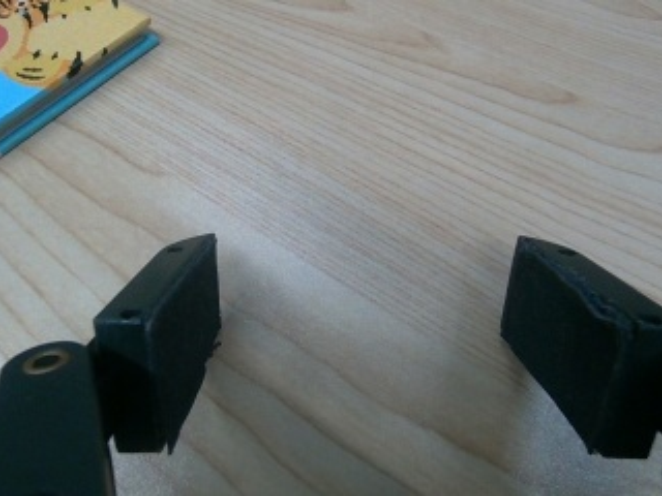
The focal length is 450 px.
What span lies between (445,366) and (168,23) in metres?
0.148

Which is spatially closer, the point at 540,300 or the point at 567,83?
the point at 540,300

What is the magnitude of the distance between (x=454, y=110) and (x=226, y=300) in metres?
0.090

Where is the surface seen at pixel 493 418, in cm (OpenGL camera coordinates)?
(3.5, -3.6, -9.7)

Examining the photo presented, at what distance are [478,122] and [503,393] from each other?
0.262ft

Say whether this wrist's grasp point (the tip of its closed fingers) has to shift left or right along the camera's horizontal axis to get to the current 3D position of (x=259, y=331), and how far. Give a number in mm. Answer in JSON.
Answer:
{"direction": "left", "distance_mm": 22}

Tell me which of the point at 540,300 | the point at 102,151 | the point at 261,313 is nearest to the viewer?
the point at 540,300

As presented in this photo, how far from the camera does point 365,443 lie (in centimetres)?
9.4

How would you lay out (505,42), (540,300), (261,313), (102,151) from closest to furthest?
1. (540,300)
2. (261,313)
3. (102,151)
4. (505,42)

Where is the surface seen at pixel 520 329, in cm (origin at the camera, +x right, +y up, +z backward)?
(3.7, -1.6, -8.8)

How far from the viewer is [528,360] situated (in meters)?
0.088

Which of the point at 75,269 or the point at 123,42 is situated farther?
the point at 123,42

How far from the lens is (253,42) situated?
0.506 ft

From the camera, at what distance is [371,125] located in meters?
0.136

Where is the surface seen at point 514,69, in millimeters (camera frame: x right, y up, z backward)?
(60, 59, -149)

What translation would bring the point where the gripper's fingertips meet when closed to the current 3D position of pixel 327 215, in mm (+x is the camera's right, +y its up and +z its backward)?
(-6, 15, -8)

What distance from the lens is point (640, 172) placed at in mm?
129

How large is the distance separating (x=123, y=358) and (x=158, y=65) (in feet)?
0.387

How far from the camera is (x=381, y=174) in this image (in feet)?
0.418

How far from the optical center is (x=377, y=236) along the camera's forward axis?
118 millimetres

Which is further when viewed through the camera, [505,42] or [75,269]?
[505,42]

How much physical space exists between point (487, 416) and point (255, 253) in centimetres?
6.6

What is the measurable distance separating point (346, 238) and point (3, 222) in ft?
0.304

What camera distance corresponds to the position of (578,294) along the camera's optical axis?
0.071 metres

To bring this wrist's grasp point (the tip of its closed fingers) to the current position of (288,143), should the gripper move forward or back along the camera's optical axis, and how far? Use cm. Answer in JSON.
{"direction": "forward", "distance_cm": 2.0}

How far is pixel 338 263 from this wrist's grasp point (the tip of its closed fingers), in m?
0.005

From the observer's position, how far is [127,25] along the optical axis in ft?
0.466
